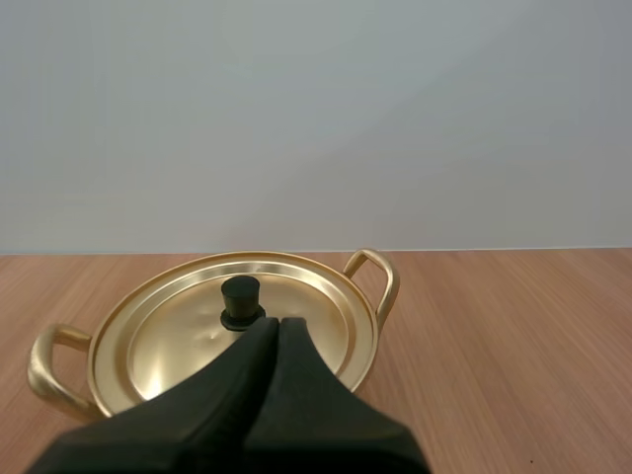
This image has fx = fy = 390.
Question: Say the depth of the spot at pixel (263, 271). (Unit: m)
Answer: That's 0.296 metres.

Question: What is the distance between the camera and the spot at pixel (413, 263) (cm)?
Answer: About 43.4 centimetres.

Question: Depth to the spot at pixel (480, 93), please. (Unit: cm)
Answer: The depth is 37.6 centimetres.

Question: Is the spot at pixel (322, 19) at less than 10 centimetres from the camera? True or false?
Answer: False

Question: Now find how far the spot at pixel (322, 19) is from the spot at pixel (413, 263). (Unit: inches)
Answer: About 10.3 inches apart.

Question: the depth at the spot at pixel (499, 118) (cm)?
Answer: It's 39.0 centimetres away.

